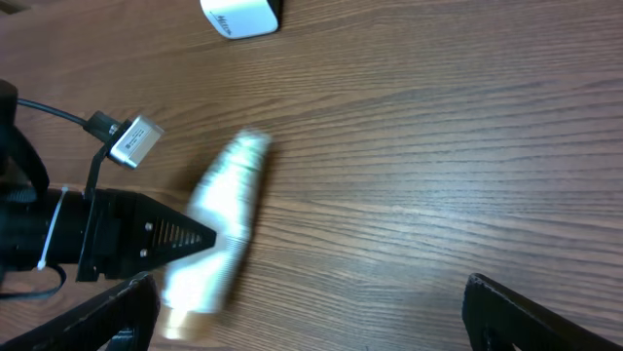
forward reach from fingertips to the tube: 8.5 in
the tube left/right from fingers: 5.1 in left
